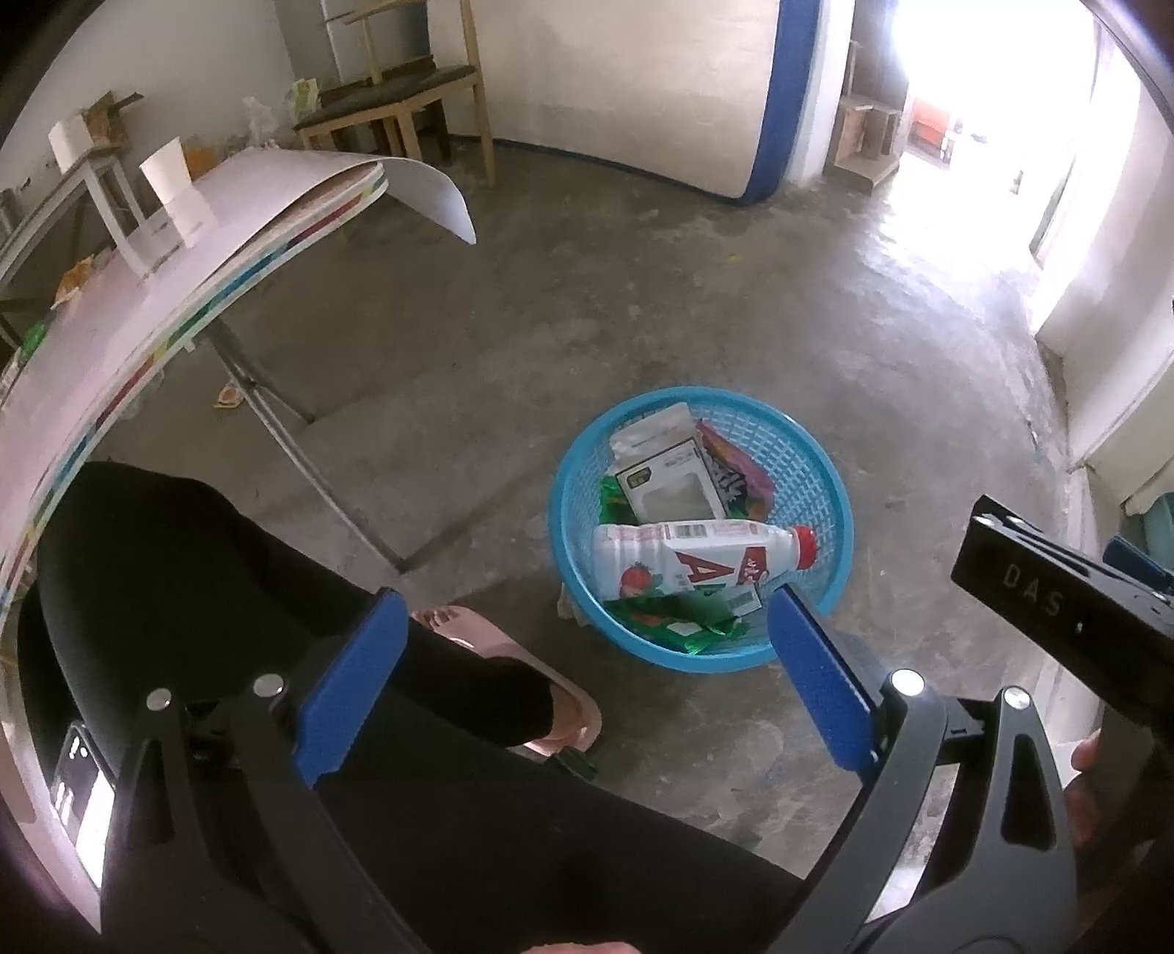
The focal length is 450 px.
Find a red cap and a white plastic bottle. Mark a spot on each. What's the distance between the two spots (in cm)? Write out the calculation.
Red cap: at (805, 534), depth ≈ 38.0 cm
White plastic bottle: at (687, 555), depth ≈ 36.0 cm
Offset across the image ≈ 12.0 cm
Depth offset = 38.0 − 36.0 = 2.0 cm
Distance = √(offset across the image² + depth offset²) = √(12.0² + 2.0²) = 12.2 cm
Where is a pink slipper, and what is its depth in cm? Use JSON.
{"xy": [577, 726], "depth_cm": 45.4}
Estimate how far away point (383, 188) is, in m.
0.179
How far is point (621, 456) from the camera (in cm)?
42.0
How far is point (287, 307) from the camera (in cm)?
95.8
